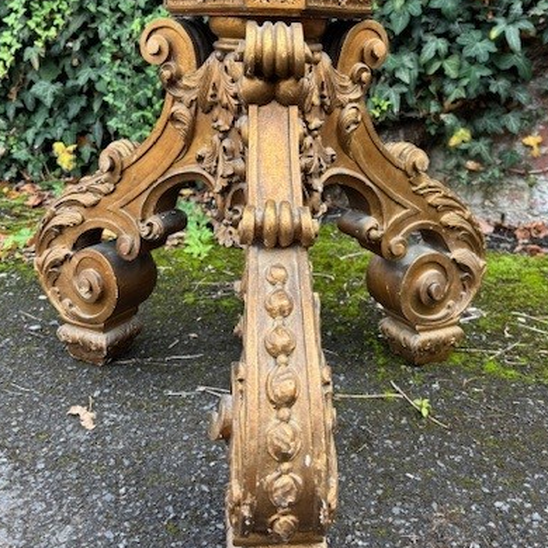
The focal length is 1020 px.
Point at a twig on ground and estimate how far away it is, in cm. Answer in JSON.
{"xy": [158, 360], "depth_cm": 142.2}
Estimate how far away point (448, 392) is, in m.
1.341
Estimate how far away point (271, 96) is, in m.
1.155
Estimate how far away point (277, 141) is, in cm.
115.6
